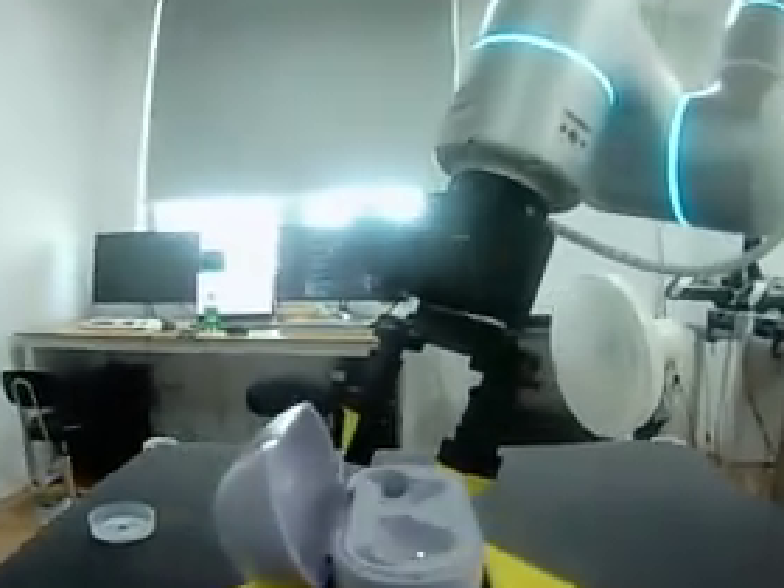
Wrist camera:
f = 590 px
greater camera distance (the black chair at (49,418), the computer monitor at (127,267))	the computer monitor
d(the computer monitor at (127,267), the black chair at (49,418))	845 millimetres
